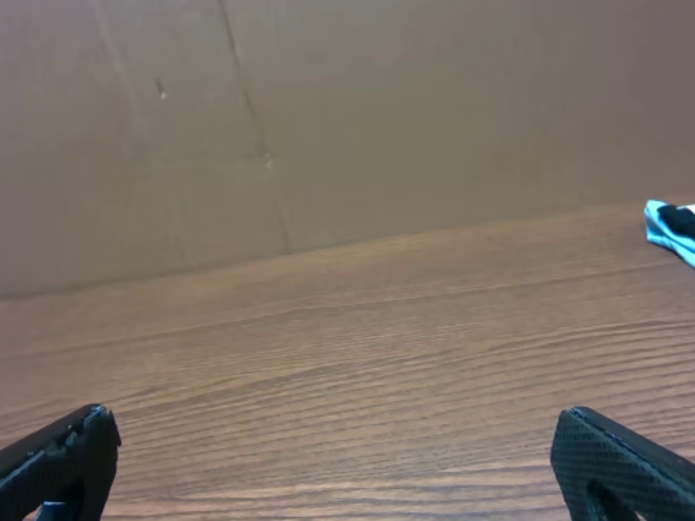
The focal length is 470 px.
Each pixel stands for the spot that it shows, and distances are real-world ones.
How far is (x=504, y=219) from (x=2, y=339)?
66.0 cm

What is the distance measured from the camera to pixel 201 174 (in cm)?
60.2

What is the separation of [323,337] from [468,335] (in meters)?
0.13

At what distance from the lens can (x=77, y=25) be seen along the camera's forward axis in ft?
1.71

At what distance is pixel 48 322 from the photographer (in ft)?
1.97

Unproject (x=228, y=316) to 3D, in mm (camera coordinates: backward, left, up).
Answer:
(-524, 134, -62)

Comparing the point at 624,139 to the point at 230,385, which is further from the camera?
the point at 624,139

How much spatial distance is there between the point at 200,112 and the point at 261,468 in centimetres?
42.3

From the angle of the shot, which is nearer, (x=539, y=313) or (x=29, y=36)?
(x=539, y=313)

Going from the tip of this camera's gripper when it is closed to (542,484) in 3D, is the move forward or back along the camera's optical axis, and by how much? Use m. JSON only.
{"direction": "forward", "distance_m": 0.180}

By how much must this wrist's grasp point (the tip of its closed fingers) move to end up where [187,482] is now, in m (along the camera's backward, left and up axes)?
(-0.229, 0.109, -0.121)

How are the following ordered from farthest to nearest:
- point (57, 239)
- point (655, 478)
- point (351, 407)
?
point (57, 239) → point (351, 407) → point (655, 478)

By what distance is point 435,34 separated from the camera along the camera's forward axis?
52.0cm

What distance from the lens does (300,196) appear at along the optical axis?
612mm

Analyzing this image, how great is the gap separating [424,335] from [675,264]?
0.819ft

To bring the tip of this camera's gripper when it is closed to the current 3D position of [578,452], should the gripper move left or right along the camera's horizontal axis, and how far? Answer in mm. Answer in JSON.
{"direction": "right", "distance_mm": 46}

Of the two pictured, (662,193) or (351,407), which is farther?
(662,193)

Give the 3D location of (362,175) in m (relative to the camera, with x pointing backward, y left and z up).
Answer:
(-0.597, -0.019, 0.107)

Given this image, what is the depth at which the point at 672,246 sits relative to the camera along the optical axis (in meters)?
0.47

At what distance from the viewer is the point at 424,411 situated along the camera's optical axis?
1.124ft

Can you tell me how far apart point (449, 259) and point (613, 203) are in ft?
0.76

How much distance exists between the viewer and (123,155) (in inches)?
23.36

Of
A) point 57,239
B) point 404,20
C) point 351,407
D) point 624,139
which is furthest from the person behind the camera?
point 57,239

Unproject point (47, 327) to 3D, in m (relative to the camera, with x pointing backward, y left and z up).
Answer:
(-0.584, 0.383, -0.086)

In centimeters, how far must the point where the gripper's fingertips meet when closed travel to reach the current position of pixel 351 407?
27.8

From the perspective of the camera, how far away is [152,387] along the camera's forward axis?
43.2 centimetres

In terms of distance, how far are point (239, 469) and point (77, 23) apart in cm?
51.6
